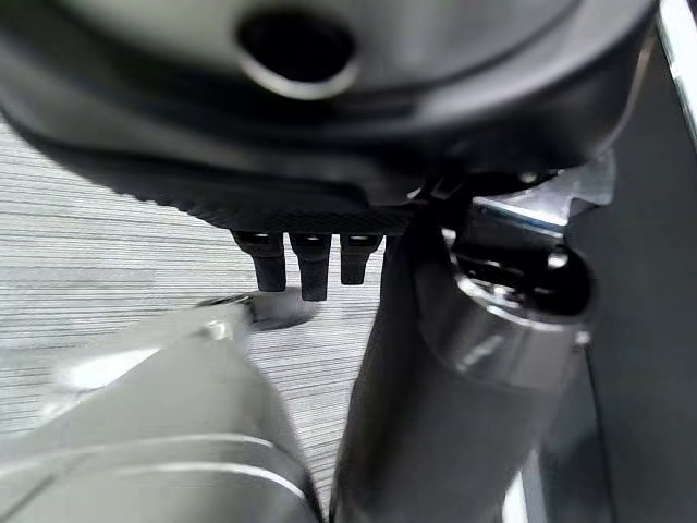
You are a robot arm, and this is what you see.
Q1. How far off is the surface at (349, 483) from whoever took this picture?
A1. About 8.7 centimeters

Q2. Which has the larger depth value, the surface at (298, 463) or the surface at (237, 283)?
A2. The surface at (237, 283)

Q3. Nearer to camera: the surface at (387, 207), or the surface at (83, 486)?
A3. The surface at (387, 207)

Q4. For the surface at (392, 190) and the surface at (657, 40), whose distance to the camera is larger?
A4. The surface at (657, 40)

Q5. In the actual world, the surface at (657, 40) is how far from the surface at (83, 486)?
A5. About 102.9 centimeters

